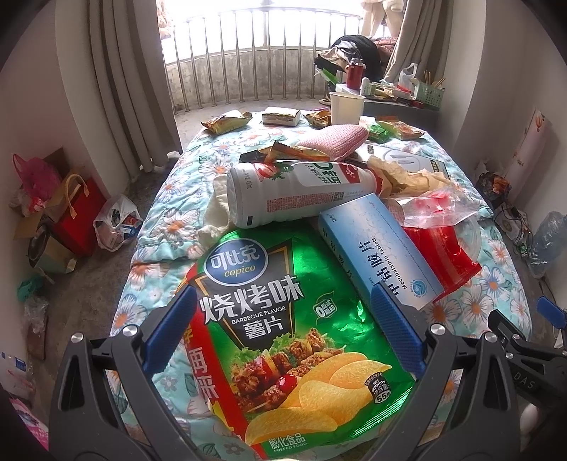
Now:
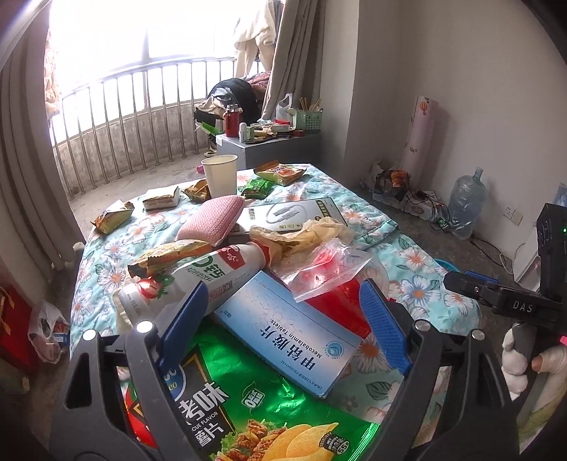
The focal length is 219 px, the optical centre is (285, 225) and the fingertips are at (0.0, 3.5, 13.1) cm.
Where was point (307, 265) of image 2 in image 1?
[421, 196]
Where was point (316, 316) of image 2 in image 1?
[412, 250]
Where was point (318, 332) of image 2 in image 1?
[410, 265]
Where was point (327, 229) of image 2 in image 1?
[437, 182]
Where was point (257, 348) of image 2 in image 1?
[351, 258]
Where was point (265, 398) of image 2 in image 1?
[336, 313]
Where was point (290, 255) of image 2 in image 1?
[398, 195]
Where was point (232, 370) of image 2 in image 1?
[316, 272]
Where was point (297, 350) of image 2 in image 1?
[387, 274]
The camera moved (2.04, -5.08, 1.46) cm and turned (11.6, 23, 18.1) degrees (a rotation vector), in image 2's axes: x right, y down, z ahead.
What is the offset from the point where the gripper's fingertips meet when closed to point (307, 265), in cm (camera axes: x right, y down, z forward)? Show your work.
Match in image 1: (421, 196)
Lens distortion: too large to triangulate
Depth ≈ 21.2 cm
Right of the camera = (x - centre x) * depth / focal length = (307 - 285) * 21.2 / 219 = 2.1 cm
Down from the camera = (y - centre y) * depth / focal length = (265 - 225) * 21.2 / 219 = 3.9 cm
From the fingertips = (right, down, depth) - fingertips = (2.1, 3.9, 21.2) - (0.0, 3.5, 13.1) = (2.1, 0.4, 8.1) cm
Between the fingers? no
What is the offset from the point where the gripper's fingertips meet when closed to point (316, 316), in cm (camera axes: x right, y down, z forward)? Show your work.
Match in image 1: (412, 250)
Lens distortion: too large to triangulate
Depth ≈ 19.5 cm
Right of the camera ≈ 3.0 cm
Down from the camera ≈ 8.8 cm
From the fingertips = (right, down, depth) - fingertips = (3.0, 8.8, 19.5) - (0.0, 3.5, 13.1) = (3.0, 5.3, 6.4) cm
Between the fingers? no
